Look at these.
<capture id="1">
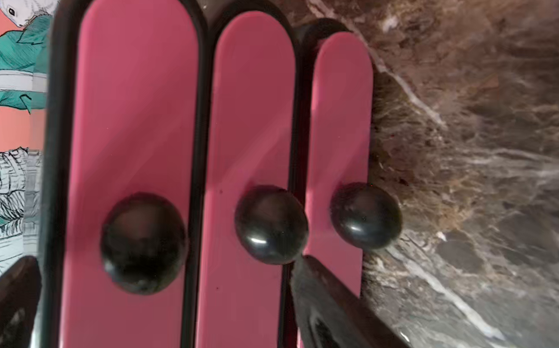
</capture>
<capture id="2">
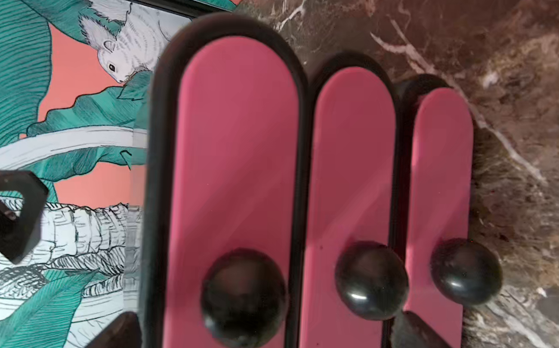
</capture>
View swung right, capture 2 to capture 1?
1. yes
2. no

1.

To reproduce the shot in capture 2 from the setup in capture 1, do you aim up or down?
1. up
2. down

1.

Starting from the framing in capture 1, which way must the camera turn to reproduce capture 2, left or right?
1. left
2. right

1.

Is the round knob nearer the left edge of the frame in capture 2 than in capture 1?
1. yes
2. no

2.

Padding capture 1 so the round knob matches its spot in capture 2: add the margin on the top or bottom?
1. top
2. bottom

1.

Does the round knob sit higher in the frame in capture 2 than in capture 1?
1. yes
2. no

2.

